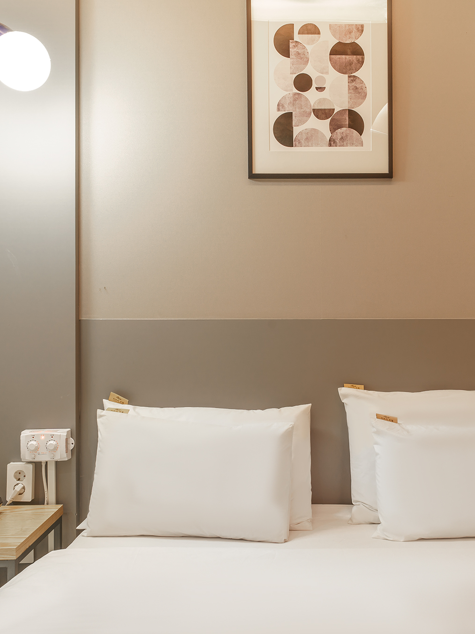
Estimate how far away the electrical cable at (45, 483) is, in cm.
207.0
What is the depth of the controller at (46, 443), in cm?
206.0
